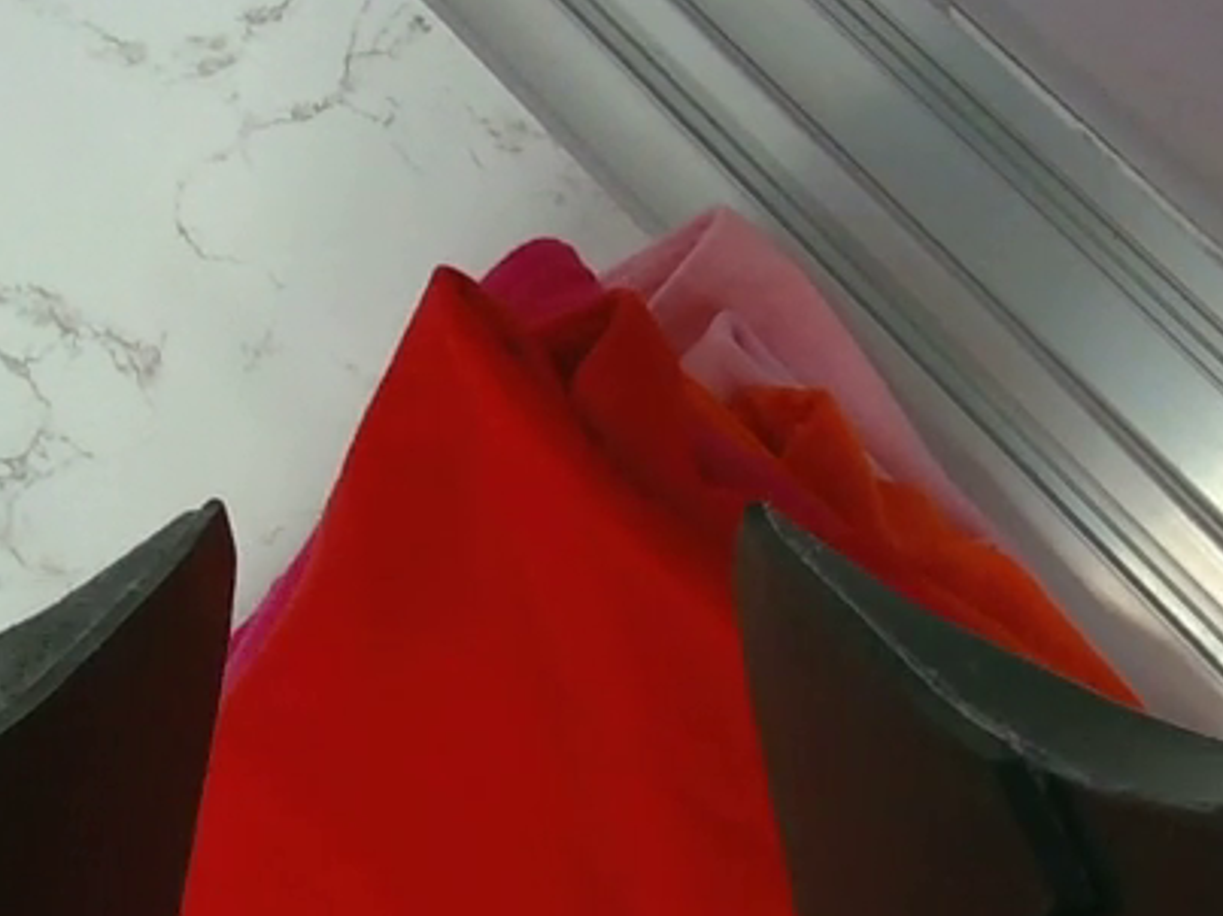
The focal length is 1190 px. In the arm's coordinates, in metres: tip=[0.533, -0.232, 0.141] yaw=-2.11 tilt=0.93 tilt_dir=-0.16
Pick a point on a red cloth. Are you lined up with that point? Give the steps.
Red cloth: at (490, 862)
Going straight down, the gripper lands at: (576, 522)
Offset right in the picture ≈ -0.019 m
Offset up in the picture ≈ -0.059 m
Picture right, in the arm's axes = (cos(yaw), sin(yaw)) = (cos(-2.11), sin(-2.11)) = (-0.513, -0.858)
Picture up, in the arm's axes = (-sin(yaw), cos(yaw)) = (0.858, -0.513)
Move = offset right * picture right + offset up * picture up = -0.019 * (-0.513, -0.858) + (-0.059) * (0.858, -0.513) = (-0.041, 0.047) m
Goal = tip + move = (0.533, -0.232) + (-0.041, 0.047) = (0.492, -0.185) m
Distance to move = sqrt((-0.041)^2 + 0.047^2) = 0.062 m
Lined up (within 0.02 m)? 0.062 >= 0.02, so no
